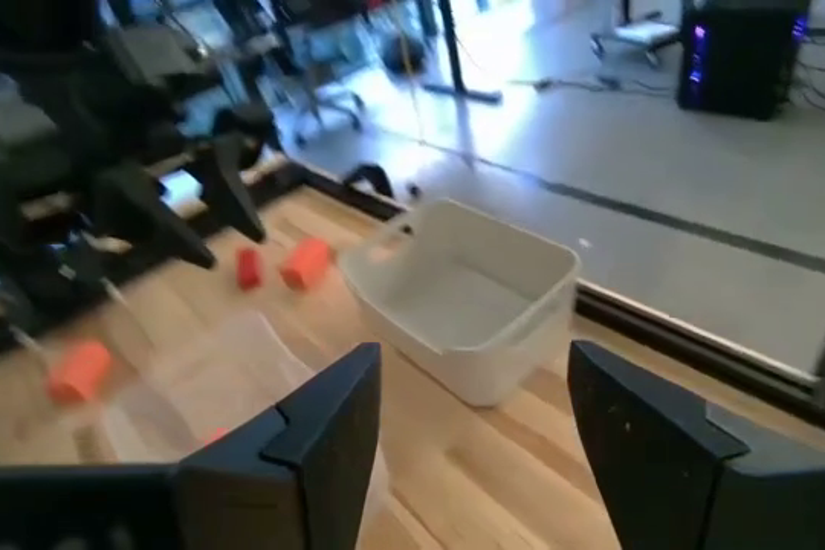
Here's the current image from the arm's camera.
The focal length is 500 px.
Whats the length of the orange block at x=77, y=379 -> 6.5 centimeters
Find which of the red block at x=249, y=260 and the orange block at x=77, y=379 lies farther from the camera. -> the red block
